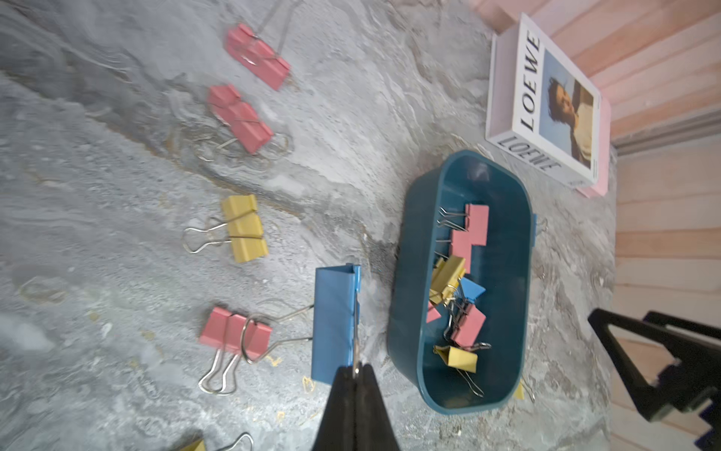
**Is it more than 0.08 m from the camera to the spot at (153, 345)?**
Yes

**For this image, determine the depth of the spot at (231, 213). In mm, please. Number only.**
198

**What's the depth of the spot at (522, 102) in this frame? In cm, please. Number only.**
35.2

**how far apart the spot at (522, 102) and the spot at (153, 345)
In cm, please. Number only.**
48.4

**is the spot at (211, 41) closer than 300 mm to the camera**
Yes

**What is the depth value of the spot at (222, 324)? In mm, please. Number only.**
197

